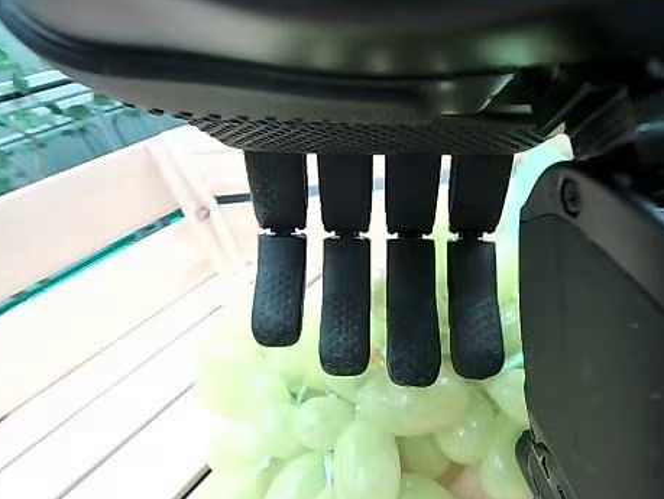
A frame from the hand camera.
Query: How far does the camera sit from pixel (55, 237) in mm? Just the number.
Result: 339
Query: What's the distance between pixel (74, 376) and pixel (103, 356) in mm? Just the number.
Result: 22
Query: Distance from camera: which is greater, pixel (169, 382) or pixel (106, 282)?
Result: pixel (106, 282)
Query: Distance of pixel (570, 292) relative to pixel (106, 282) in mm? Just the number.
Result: 358
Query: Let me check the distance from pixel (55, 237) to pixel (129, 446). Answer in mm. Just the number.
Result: 172
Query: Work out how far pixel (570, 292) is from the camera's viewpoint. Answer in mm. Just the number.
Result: 63
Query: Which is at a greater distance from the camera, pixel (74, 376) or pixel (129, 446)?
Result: pixel (74, 376)
